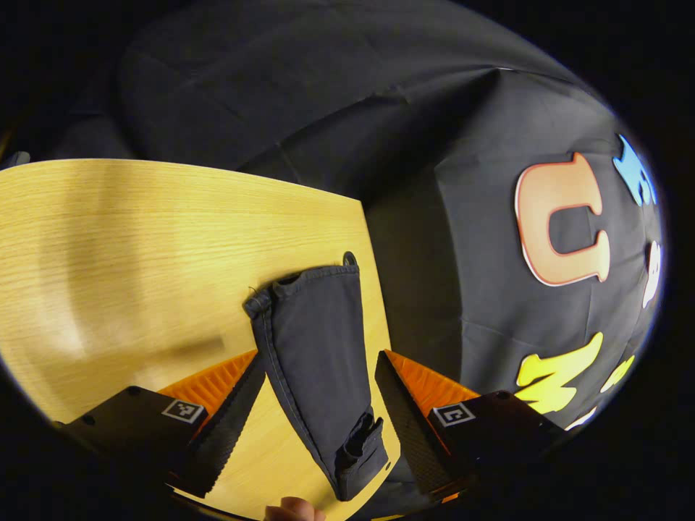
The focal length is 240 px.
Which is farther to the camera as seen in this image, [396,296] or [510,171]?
[396,296]

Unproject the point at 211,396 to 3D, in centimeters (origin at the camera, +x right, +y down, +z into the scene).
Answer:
(-5.8, 6.8, 7.1)

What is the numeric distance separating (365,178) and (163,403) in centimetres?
53.6

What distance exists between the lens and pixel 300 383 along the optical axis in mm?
232

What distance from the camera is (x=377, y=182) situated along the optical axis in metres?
0.484

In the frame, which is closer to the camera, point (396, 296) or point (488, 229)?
point (488, 229)

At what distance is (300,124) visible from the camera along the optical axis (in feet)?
1.330

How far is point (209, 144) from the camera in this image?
42.2 centimetres

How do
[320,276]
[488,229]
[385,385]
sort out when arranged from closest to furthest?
[385,385] → [320,276] → [488,229]

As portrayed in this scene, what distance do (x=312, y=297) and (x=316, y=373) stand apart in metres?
0.116

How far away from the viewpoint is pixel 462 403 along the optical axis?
0.066 meters

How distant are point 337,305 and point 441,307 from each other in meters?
0.268

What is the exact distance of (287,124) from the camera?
403 millimetres

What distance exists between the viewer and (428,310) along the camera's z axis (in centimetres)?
49.7

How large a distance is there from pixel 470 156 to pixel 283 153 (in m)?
0.409

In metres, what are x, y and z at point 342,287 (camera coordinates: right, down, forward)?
(-0.007, 0.047, 0.353)

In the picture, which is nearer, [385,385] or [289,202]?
[385,385]

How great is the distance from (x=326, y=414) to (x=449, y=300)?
1.151 ft

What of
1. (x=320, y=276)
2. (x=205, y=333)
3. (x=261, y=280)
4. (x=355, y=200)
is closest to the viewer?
(x=205, y=333)

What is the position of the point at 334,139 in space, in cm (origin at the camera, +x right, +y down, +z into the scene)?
(-2.4, -30.0, 44.0)

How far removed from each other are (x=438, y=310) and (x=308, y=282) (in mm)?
339

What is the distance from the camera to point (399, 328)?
56.5 cm

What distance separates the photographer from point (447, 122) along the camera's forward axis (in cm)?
34.6
